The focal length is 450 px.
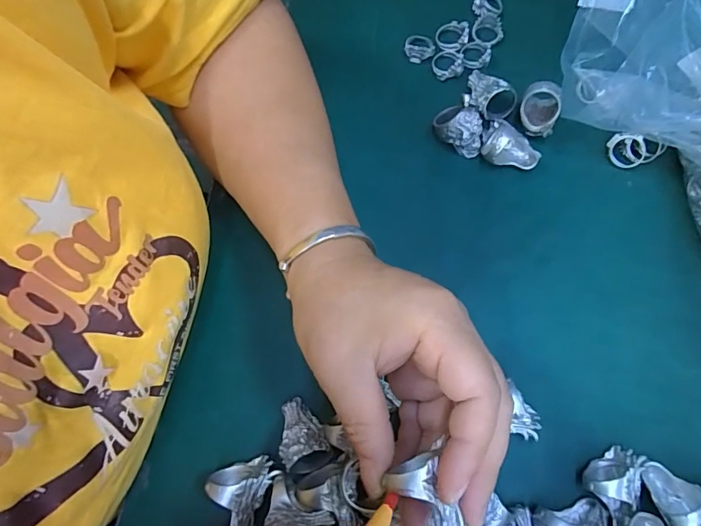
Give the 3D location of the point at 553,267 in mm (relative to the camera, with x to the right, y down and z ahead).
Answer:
(128, 3, 271)

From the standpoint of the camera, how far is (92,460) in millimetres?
201

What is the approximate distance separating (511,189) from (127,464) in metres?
0.269

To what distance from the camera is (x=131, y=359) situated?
21.4 centimetres

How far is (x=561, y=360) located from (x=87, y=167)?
0.250 metres

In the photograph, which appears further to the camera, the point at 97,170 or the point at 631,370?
the point at 631,370

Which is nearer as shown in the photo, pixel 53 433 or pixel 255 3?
pixel 53 433

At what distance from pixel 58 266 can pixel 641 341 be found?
29.5 cm

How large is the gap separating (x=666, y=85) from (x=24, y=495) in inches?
15.09

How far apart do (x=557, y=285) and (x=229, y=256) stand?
20.6 cm

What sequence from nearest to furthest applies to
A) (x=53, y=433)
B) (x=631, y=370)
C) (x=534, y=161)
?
(x=53, y=433), (x=631, y=370), (x=534, y=161)

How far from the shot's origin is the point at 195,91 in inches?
9.87

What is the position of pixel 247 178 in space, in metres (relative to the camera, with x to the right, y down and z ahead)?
(-0.053, -0.044, 0.242)

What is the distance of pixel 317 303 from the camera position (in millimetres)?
194

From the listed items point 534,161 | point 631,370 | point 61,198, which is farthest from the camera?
point 534,161

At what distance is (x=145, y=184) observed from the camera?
0.650 ft

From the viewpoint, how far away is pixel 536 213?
0.284 metres

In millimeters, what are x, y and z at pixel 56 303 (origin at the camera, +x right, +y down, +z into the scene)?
(-116, 17, 189)

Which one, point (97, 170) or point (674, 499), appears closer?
point (97, 170)

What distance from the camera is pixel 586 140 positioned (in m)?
0.289

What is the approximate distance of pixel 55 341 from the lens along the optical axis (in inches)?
7.51

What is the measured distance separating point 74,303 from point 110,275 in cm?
1.7

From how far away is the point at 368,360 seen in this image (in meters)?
0.179
